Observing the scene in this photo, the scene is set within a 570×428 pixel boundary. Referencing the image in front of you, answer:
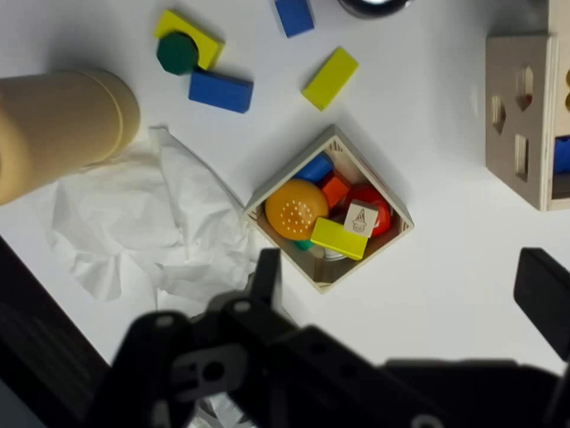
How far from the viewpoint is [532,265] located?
0.141 m

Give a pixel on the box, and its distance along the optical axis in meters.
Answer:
(368, 170), 0.458 meters

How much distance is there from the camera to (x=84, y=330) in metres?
0.601

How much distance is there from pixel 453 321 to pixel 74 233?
0.483 metres

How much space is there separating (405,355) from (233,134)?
37.6 cm

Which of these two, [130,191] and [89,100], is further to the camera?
[130,191]

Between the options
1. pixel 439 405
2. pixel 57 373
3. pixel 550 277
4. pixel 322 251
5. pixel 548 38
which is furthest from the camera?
pixel 57 373

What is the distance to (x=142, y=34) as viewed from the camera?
0.468 meters

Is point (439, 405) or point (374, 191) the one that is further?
point (374, 191)

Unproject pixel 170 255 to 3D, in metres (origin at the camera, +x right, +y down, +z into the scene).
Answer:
(-0.131, 0.048, 0.509)

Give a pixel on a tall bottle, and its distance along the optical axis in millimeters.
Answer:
(63, 119), 370 millimeters

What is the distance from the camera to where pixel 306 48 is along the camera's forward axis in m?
0.457

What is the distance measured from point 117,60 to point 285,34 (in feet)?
0.599

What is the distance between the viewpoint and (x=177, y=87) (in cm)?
48.4

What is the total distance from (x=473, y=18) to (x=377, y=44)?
99 mm

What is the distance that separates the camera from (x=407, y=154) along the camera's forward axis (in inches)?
19.18

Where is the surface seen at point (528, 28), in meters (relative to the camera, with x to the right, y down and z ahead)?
(0.247, -0.188, 0.428)

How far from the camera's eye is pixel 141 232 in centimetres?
49.6

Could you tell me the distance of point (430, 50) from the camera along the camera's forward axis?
44.4cm
